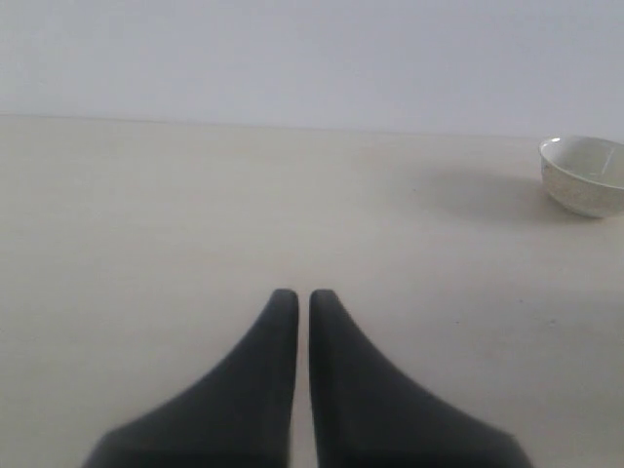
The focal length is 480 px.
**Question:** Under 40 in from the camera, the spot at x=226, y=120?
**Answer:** Yes

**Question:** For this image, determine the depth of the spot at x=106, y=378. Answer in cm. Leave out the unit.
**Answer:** 32.1

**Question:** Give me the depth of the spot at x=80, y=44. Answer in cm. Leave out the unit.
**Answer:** 63.1

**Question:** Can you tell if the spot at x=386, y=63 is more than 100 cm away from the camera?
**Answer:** No

